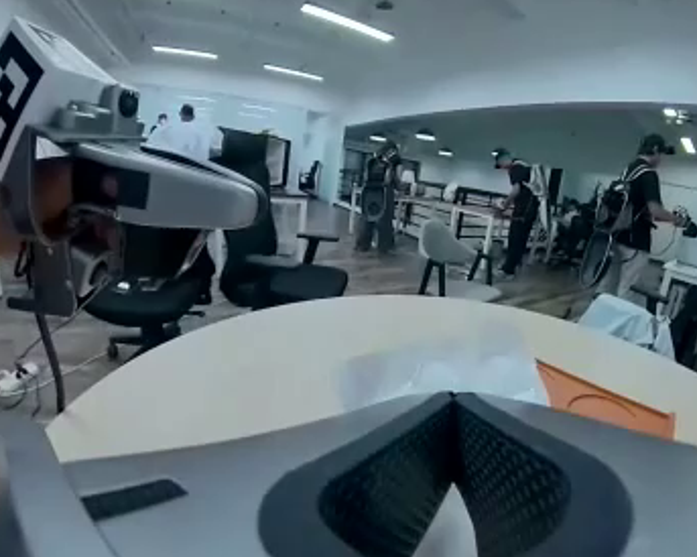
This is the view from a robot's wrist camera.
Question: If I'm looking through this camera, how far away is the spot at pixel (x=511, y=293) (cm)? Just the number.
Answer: 290.0

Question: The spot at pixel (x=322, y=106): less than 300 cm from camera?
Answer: no

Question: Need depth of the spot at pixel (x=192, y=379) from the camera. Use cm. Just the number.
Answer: 44.5

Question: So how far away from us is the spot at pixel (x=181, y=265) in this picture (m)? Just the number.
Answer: 0.221

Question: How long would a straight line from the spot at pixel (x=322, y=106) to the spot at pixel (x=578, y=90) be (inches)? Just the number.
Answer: 191.1

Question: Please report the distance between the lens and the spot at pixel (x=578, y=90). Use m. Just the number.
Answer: 2.165

